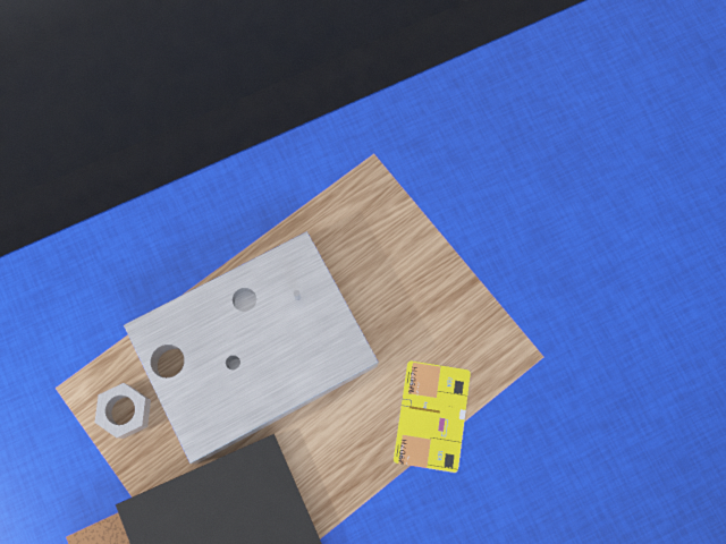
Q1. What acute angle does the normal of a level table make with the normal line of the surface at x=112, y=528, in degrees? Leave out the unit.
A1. 0

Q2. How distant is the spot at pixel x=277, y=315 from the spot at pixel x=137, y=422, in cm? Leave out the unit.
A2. 14.2

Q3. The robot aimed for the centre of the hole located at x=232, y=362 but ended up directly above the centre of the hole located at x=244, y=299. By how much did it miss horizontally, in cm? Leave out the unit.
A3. 5.3

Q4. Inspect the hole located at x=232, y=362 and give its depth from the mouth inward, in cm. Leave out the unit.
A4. 2.3

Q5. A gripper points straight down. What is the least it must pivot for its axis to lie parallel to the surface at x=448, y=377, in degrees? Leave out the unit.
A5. 90

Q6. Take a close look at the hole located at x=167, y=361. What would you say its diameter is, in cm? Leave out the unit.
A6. 2.8

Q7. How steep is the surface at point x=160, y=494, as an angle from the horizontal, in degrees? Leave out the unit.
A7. 11

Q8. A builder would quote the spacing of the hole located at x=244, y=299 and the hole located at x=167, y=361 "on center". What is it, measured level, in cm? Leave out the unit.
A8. 8.0

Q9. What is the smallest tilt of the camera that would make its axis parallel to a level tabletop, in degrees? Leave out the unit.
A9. 77

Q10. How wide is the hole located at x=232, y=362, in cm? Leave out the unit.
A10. 1.2

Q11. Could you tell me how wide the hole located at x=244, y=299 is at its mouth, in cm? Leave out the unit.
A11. 2.0

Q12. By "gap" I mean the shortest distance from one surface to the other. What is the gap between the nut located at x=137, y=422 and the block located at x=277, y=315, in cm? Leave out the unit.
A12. 1.0

